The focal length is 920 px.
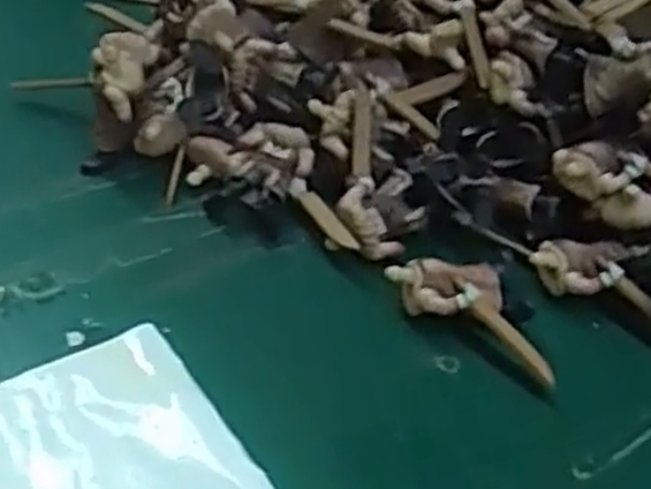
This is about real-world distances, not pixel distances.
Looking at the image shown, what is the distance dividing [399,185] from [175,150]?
0.11 metres

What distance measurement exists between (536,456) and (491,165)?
0.15 m

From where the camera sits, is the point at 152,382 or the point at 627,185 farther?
the point at 627,185

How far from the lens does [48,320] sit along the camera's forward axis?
37.3cm

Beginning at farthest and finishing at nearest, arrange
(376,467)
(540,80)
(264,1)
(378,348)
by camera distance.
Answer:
(264,1)
(540,80)
(378,348)
(376,467)

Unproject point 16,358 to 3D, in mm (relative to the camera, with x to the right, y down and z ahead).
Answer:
(-120, 44, 354)

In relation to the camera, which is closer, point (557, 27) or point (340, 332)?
point (340, 332)

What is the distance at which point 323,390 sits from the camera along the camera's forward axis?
0.36 metres

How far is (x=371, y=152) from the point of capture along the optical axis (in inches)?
17.38

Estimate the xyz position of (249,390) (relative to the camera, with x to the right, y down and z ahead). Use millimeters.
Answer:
(-30, 57, 361)

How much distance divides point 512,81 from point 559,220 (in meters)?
0.07

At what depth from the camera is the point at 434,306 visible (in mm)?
389

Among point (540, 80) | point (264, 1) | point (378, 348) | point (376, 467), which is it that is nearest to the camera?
point (376, 467)

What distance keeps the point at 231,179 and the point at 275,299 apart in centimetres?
6.9

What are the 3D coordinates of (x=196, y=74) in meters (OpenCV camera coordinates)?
(-0.064, -0.084, 0.452)

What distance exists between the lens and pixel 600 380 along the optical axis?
390mm

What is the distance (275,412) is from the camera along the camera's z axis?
354 mm

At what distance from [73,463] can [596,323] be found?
0.769ft

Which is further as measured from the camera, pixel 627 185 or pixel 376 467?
pixel 627 185

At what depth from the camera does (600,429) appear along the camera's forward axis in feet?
1.21

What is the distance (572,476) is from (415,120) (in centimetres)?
19.0

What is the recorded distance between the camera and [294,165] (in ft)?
1.44

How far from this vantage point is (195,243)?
16.64 inches
